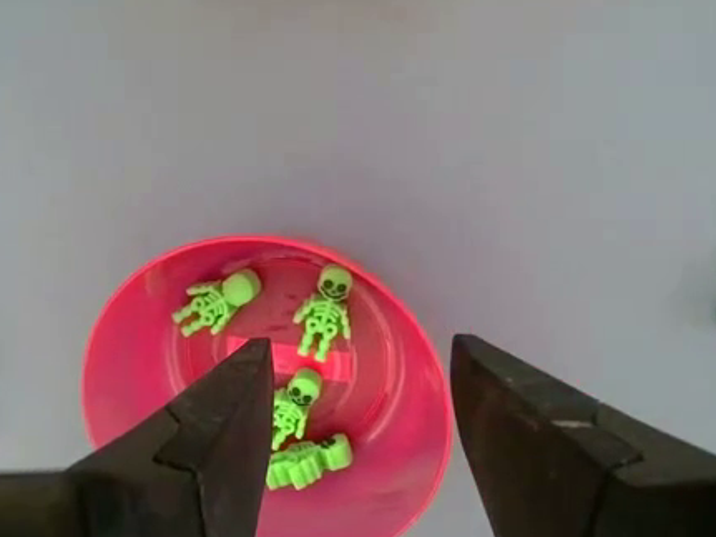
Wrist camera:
Operator: In this picture, how far from the camera is the surface at 112,459? Answer in meters. Just the number.
Robot: 0.058
Operator: is the surface at 567,330 nearer to camera compared to the surface at 713,464
(yes/no)
Robot: No
Operator: How distant is the surface at 713,464 from the surface at 240,366? Answer in meters. Just the number.
Robot: 0.064
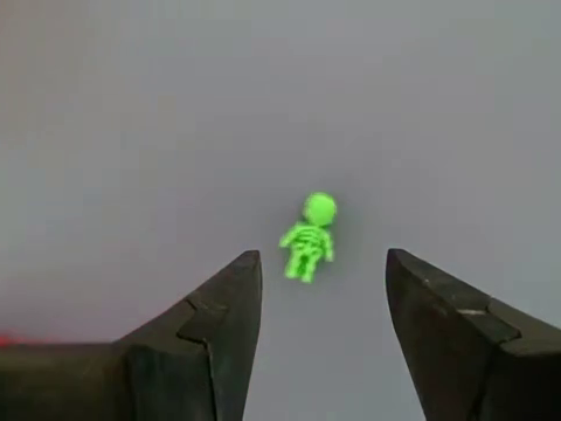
Operator: In this picture, how far from the camera is the surface at 360,73? Answer in meters. Just the number.
Robot: 0.148
Operator: How distant is the surface at 80,213 from the surface at 195,115? Answer in meters. Just the number.
Robot: 0.061
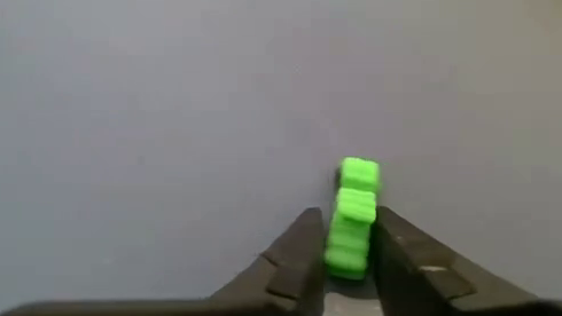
Operator: In this picture, how far from the camera is the surface at 282,162? Answer in meters. Just the number.
Robot: 0.121
Operator: How distant is the surface at 182,131 from the surface at 294,234? Answer in meters. Just the number.
Robot: 0.062
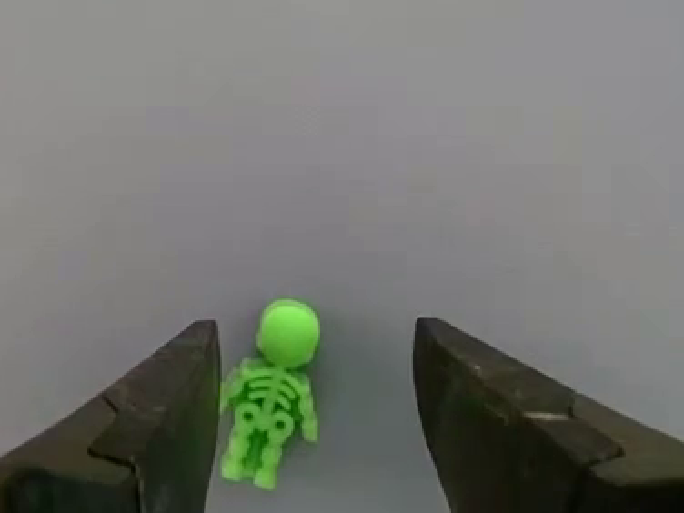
Operator: In this picture, how far from the camera is the surface at 528,55? Answer in meters. Just the number.
Robot: 0.128
Operator: How distant is the surface at 379,57 from the surface at 17,250? Answer in meters. Just the number.
Robot: 0.083
